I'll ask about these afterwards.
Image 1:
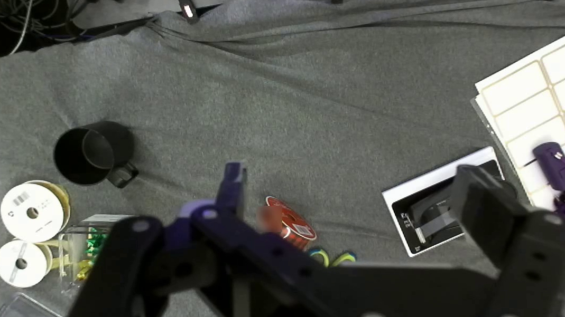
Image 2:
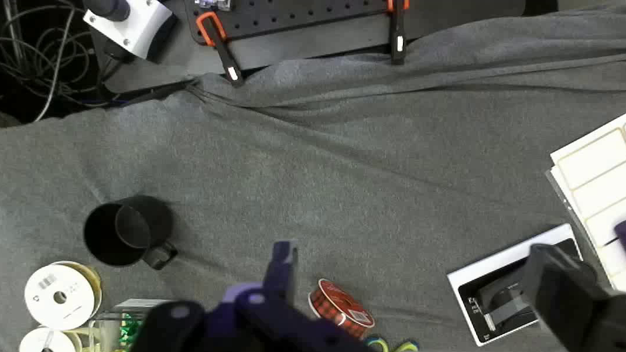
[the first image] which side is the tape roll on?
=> Left.
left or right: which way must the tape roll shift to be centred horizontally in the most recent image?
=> Right.
